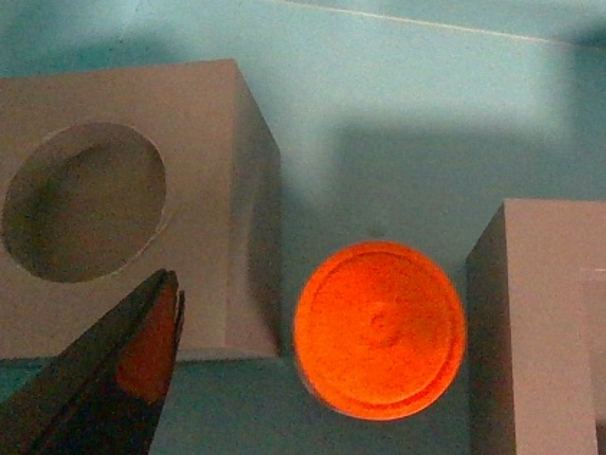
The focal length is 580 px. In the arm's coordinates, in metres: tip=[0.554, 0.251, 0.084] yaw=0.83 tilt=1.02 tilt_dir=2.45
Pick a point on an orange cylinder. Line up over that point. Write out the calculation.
Orange cylinder: at (382, 329)
Spot straight below the gripper: (388, 338)
Error right in the picture ≈ -0.002 m
Error up in the picture ≈ 0.002 m
Picture right, in the arm's axes = (cos(yaw), sin(yaw)) = (cos(0.83), sin(0.83)) = (0.675, 0.738)
Picture up, in the arm's axes = (-sin(yaw), cos(yaw)) = (-0.738, 0.675)
Move = error right × picture right + error up × picture up = -0.002 × (0.675, 0.738) + 0.002 × (-0.738, 0.675) = (-0.003, 0.000) m
Target = tip + move = (0.554, 0.251) + (-0.003, 0.000) = (0.551, 0.251) m
Distance to move = √((-0.003)² + 0.000²) = 0.003 m
Lined up already (within 0.02 m)? 0.003 < 0.02, so yes
